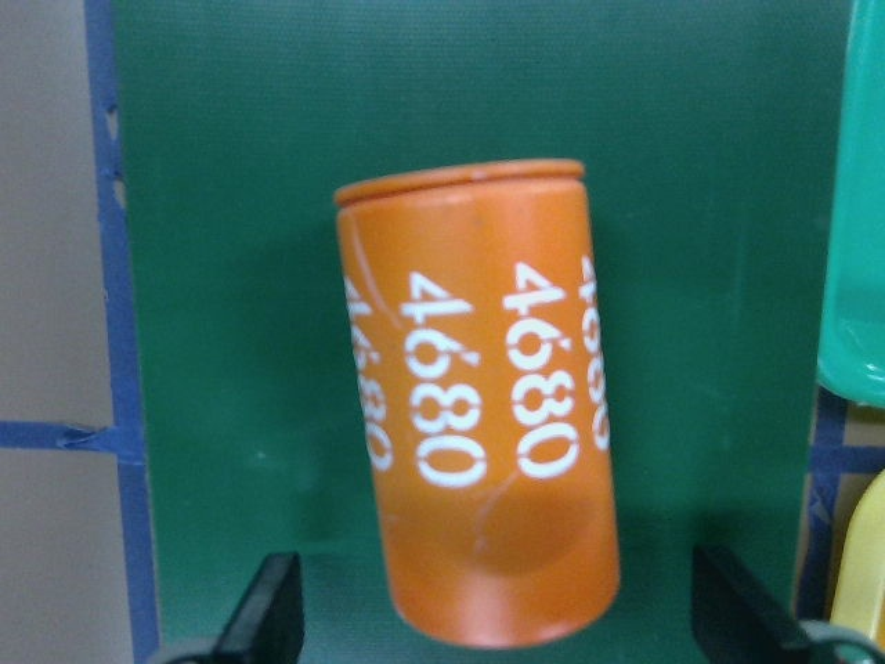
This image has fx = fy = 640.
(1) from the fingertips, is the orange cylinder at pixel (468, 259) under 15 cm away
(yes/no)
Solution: Yes
